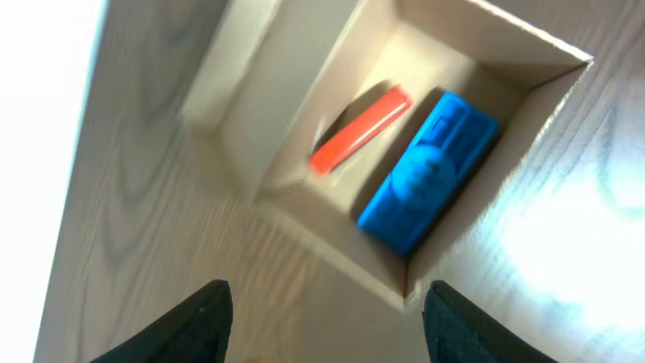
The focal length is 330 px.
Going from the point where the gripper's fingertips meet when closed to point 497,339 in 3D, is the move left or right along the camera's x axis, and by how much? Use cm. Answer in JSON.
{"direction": "right", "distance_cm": 3.3}

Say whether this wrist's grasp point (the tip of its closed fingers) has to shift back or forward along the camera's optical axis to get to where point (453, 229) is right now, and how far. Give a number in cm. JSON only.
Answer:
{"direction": "forward", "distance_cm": 15.4}

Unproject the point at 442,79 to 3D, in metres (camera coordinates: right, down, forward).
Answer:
(0.107, -0.093, 0.297)

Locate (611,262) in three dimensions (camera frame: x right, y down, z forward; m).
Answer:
(0.244, 0.069, 0.276)

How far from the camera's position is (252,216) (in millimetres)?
367

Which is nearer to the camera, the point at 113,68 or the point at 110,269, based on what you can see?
the point at 113,68

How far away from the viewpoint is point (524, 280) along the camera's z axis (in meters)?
0.30

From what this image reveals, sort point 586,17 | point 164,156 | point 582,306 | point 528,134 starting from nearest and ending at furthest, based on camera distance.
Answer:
1. point 528,134
2. point 586,17
3. point 582,306
4. point 164,156

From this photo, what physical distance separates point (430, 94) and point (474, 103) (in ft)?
0.13

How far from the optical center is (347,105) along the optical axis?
1.039ft

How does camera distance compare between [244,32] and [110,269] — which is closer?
[244,32]

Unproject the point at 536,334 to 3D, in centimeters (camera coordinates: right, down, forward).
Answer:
(19.4, 14.0, 29.7)

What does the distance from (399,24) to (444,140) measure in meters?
0.12

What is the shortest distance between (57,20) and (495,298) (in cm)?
57.9

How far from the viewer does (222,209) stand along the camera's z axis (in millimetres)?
376

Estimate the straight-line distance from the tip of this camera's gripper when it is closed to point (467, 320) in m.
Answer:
0.04

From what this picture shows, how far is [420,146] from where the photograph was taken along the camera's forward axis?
0.934 ft

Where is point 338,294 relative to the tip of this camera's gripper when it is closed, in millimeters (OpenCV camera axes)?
(15, 86, 252)

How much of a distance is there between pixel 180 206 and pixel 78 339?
0.28 meters

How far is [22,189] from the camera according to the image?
407mm

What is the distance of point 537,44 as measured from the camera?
207 millimetres

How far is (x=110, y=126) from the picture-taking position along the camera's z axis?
1.347 ft

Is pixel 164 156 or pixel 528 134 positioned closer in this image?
pixel 528 134

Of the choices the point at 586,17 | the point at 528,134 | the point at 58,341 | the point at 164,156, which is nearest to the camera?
the point at 528,134

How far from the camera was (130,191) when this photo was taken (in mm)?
411

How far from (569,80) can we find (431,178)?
0.12m

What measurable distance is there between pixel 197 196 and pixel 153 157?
2.96 inches
